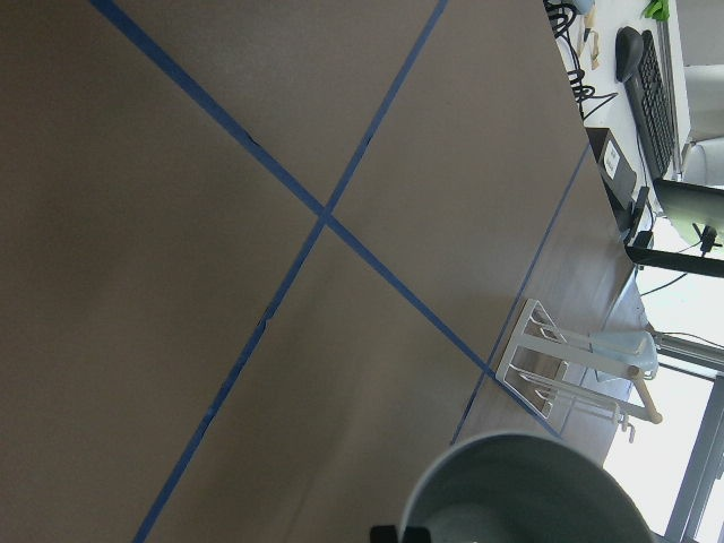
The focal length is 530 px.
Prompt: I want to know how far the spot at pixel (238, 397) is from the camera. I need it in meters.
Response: 0.426 meters

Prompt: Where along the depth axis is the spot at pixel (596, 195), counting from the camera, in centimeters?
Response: 89.8 centimeters

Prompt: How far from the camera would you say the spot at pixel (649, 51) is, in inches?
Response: 46.3 inches

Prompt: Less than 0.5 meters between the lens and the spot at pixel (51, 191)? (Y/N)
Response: Y

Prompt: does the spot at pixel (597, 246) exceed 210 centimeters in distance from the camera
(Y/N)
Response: N

